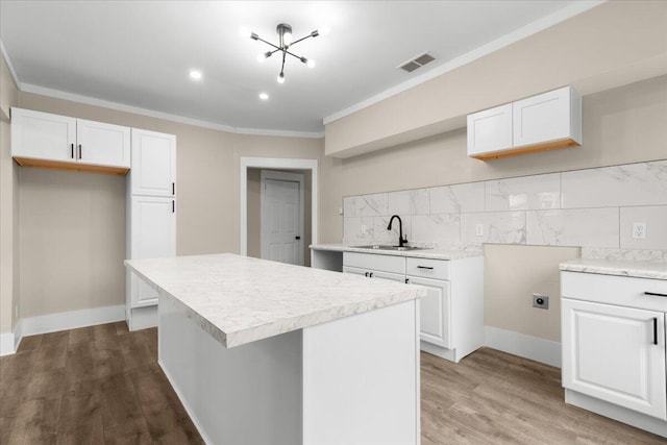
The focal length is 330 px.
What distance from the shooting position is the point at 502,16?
226cm

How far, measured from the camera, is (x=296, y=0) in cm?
209

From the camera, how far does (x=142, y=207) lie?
3.55m

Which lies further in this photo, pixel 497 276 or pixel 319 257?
pixel 319 257

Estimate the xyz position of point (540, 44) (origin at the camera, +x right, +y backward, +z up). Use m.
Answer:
(1.48, -2.32, 1.27)

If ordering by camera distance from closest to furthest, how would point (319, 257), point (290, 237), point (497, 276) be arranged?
1. point (497, 276)
2. point (319, 257)
3. point (290, 237)

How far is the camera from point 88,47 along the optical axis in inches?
104

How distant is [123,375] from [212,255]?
1.09m

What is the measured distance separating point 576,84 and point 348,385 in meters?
2.48

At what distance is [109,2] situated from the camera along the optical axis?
2107 mm

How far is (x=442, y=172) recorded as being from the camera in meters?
3.34

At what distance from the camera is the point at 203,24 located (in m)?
2.33

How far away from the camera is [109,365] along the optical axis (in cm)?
264

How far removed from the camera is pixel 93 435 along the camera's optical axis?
1.77 metres

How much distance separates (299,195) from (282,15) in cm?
397

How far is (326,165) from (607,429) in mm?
4025

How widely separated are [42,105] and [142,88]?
3.38 feet

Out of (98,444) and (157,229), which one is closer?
(98,444)

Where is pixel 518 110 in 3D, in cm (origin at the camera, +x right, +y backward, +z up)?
(138, -243, 83)

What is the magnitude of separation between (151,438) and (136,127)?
3.49m

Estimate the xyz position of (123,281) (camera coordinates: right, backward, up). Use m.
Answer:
(-2.50, -3.87, -0.71)

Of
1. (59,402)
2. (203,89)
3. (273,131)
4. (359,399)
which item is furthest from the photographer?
(273,131)

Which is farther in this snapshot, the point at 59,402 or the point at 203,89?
the point at 203,89
